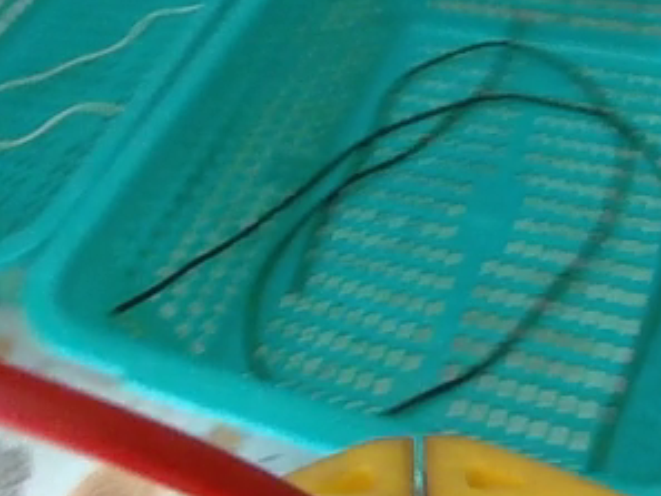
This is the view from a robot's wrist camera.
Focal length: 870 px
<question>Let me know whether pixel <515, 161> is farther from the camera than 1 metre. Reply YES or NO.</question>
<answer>NO</answer>
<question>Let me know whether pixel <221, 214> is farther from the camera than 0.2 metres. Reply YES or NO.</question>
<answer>YES</answer>
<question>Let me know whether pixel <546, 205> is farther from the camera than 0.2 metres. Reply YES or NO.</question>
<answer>YES</answer>
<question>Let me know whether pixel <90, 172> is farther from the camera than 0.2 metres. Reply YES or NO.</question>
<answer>YES</answer>
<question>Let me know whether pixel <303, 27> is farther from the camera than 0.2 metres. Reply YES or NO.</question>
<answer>YES</answer>
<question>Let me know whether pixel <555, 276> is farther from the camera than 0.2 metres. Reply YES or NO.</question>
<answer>YES</answer>
